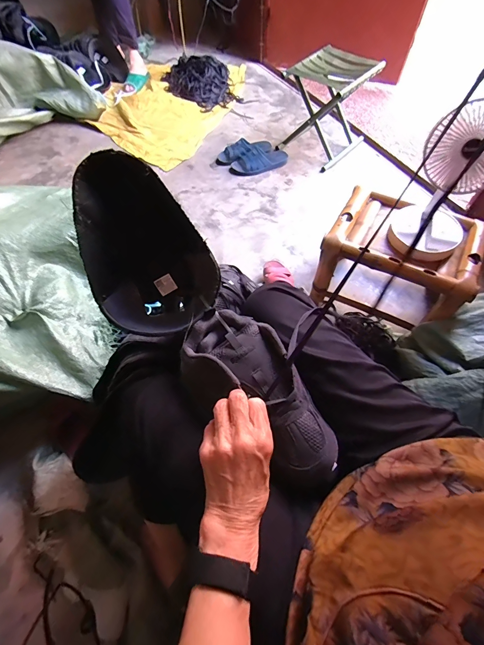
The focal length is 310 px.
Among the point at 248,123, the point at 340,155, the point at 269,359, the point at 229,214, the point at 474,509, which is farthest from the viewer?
the point at 248,123

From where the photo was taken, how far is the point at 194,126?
1.528 metres

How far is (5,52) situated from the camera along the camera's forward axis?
1.381m

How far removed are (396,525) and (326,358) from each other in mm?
192

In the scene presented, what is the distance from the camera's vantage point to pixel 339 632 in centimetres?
26.3

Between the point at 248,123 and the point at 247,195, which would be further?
the point at 248,123

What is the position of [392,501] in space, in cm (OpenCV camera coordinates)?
(15.4, 18.4, 32.3)

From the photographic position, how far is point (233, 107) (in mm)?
1650

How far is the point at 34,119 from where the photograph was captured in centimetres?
150.7

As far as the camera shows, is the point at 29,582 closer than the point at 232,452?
No

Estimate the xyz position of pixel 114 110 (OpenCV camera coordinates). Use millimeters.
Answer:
(-656, -1097, 1625)

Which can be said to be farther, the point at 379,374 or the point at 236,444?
the point at 379,374

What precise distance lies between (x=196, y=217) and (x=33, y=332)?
76.6cm

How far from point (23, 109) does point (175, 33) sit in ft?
3.316

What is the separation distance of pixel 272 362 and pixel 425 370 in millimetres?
537

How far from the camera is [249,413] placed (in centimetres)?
32.0

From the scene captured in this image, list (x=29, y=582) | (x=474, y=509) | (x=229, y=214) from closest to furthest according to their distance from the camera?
(x=474, y=509) → (x=29, y=582) → (x=229, y=214)

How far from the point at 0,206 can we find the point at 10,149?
3.303ft

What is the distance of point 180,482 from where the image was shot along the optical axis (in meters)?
0.381

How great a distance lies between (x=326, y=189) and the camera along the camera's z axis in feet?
4.290

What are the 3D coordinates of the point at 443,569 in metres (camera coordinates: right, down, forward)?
(0.159, 0.195, 0.249)

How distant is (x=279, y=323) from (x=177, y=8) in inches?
88.66

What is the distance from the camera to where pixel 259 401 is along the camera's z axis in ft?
1.083
